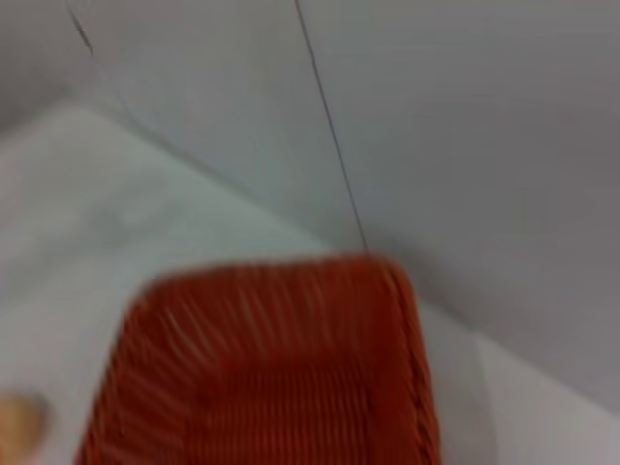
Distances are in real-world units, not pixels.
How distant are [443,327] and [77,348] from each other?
0.32 m

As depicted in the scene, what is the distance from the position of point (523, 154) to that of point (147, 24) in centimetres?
37.0

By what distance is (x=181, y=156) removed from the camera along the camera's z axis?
2.262ft

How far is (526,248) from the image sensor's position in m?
0.34

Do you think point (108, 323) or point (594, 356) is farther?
point (108, 323)

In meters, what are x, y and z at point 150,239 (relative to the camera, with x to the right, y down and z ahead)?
(-0.172, 0.006, 0.609)

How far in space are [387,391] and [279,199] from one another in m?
0.24

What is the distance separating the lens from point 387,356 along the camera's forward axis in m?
0.40

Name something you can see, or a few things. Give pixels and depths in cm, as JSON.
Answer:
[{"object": "pastry", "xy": [17, 424], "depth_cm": 45.8}]

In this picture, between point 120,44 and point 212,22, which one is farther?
point 120,44

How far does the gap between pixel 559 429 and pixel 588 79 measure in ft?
0.80

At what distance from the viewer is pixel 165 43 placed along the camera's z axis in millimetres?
518

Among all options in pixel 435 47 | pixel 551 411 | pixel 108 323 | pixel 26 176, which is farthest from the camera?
pixel 26 176

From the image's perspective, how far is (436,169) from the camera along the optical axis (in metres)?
0.35

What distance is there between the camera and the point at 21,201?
710 millimetres

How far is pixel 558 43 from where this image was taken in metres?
0.23

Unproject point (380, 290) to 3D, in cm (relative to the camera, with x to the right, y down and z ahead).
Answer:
(4.4, 3.9, 40.3)

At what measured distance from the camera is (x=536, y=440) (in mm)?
383
